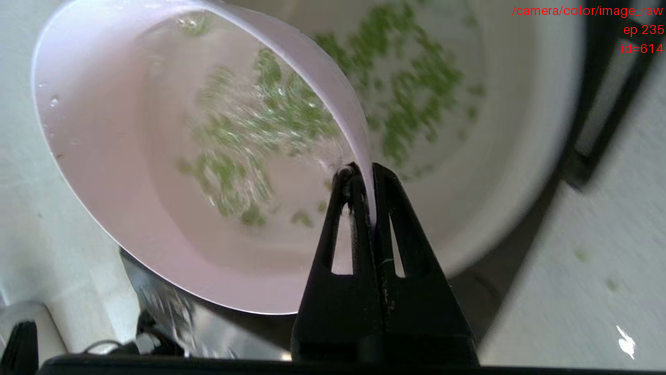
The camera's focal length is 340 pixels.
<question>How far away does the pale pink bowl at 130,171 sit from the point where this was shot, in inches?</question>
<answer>approx. 7.6 inches</answer>
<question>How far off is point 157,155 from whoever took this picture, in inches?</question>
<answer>approx. 7.8 inches</answer>
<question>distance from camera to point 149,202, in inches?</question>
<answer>approx. 7.8 inches</answer>
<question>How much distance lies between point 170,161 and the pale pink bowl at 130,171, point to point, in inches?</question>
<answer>approx. 0.9 inches</answer>
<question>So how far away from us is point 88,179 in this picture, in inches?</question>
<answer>approx. 7.0 inches</answer>
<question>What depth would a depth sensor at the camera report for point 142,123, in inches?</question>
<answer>approx. 7.5 inches</answer>
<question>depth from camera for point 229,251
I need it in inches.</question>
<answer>approx. 8.2 inches</answer>
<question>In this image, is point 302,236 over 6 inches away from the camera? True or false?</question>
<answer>true</answer>
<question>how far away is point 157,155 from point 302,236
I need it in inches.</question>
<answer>approx. 3.9 inches</answer>
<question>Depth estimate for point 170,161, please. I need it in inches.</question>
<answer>approx. 7.9 inches</answer>
